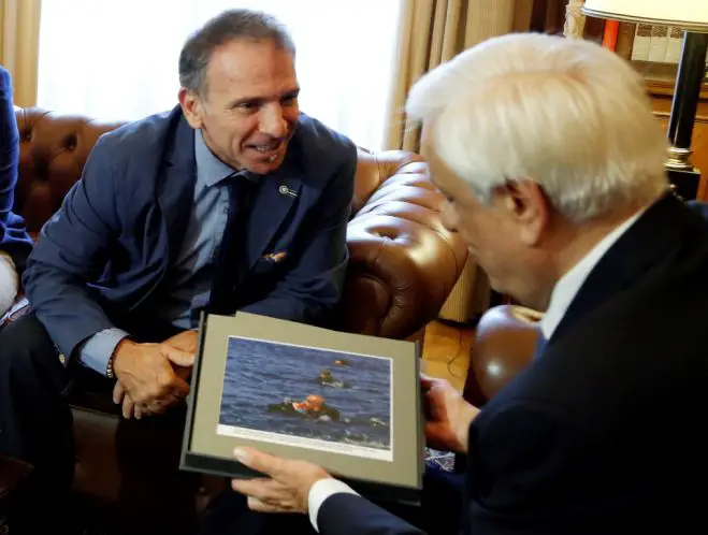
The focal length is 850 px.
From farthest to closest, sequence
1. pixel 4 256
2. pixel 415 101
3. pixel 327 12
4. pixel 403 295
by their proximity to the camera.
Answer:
pixel 327 12 > pixel 4 256 > pixel 403 295 > pixel 415 101

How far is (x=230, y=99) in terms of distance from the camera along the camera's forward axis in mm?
1545

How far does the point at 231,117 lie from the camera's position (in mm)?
1560

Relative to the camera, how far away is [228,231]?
165cm

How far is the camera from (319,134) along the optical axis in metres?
1.74

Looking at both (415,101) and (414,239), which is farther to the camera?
(414,239)

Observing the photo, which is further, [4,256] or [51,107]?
[51,107]

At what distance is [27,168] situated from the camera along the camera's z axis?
240 cm

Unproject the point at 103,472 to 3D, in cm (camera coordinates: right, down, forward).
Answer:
(-48, 39, 164)

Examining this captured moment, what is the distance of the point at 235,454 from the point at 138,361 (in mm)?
438

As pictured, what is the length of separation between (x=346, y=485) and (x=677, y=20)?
51.3 inches

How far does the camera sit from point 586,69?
3.03 ft

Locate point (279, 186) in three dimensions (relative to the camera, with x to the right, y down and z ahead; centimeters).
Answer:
(-15, -16, 167)

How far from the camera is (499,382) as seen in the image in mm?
1458

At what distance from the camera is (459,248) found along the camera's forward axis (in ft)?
6.10

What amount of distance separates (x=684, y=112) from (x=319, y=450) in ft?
4.41

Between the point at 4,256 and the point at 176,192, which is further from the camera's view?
the point at 4,256

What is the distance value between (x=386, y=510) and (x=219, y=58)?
0.85 m

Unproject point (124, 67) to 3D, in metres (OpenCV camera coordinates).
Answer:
(-0.86, -0.75, 3.17)

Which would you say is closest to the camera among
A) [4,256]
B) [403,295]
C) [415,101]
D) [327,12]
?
[415,101]

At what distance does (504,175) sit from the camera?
91 centimetres

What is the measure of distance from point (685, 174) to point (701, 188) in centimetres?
58

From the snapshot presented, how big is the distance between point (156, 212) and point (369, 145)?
155 cm
